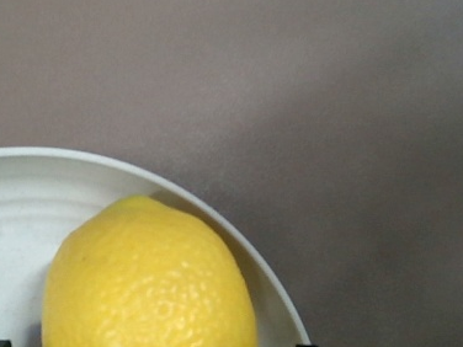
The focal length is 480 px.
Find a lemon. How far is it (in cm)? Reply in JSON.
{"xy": [150, 324], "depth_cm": 12.2}
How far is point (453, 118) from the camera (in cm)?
23.9
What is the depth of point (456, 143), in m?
0.236
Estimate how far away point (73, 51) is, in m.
0.199
